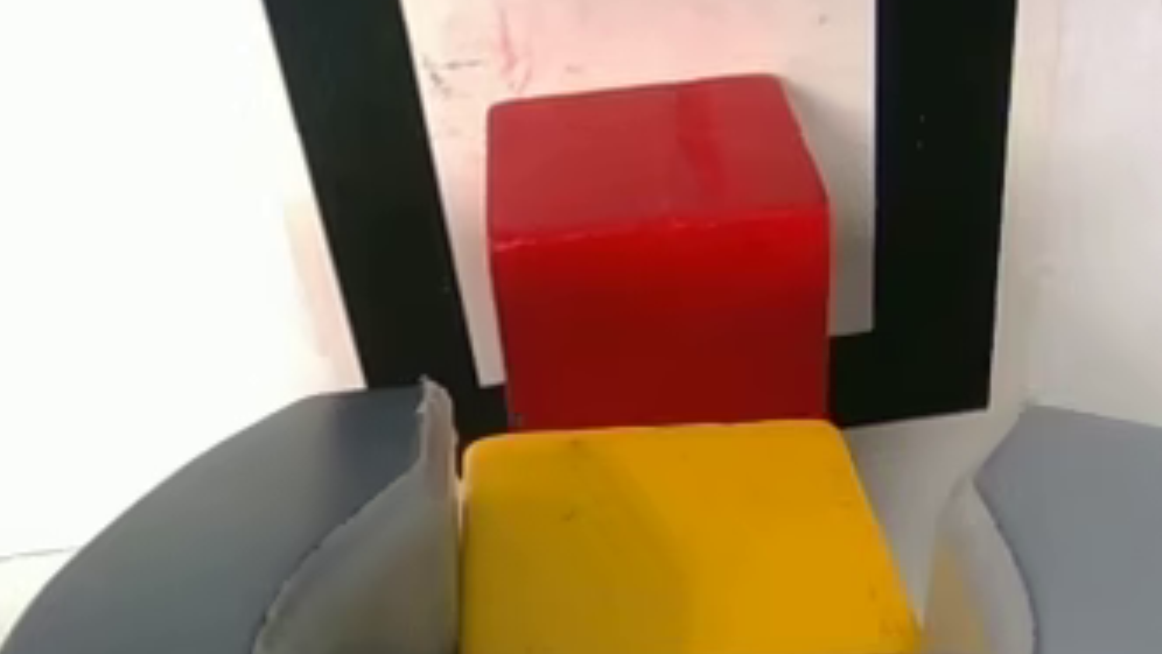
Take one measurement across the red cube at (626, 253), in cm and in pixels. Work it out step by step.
Actual span ≈ 3.9 cm
Edges: (488, 259), (830, 245)
Span in pixels = √((830 − 488)² + (259 − 245)²) = 342 px
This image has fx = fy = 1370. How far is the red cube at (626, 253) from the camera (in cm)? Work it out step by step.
Distance from the camera = focal length × actual span / span in pixels = 1370 × 3.9 / 342 = 15.6 cm
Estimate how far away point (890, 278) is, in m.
0.202
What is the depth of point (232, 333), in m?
0.211
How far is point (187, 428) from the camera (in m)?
0.223
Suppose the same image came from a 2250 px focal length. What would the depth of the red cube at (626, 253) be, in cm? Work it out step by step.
Distance from the camera = focal length × actual span / span in pixels = 2250 × 3.9 / 342 = 25.7 cm
